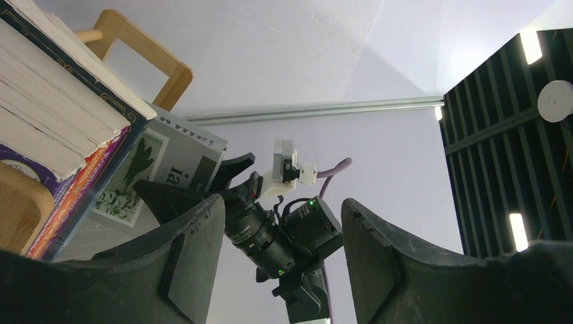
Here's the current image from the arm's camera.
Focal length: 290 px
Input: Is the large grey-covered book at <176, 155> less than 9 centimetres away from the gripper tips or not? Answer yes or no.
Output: no
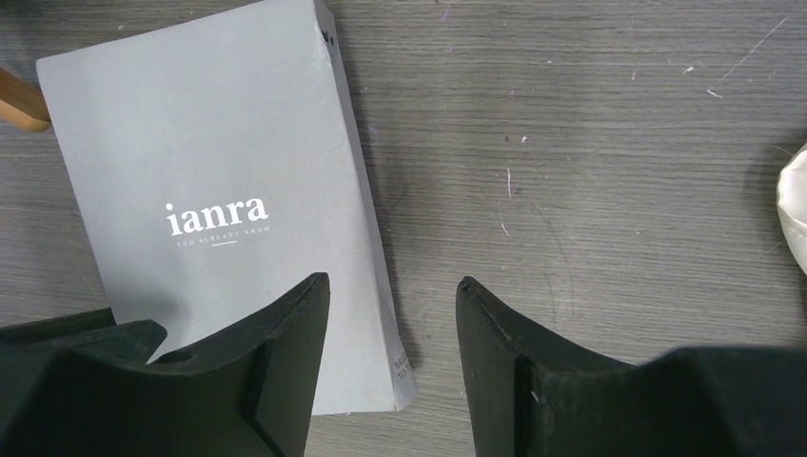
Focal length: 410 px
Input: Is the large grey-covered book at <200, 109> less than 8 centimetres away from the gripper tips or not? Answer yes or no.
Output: no
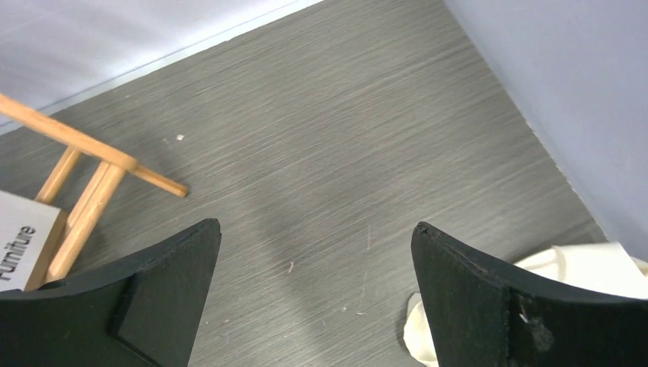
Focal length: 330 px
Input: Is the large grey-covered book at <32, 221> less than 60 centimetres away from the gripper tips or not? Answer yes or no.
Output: yes
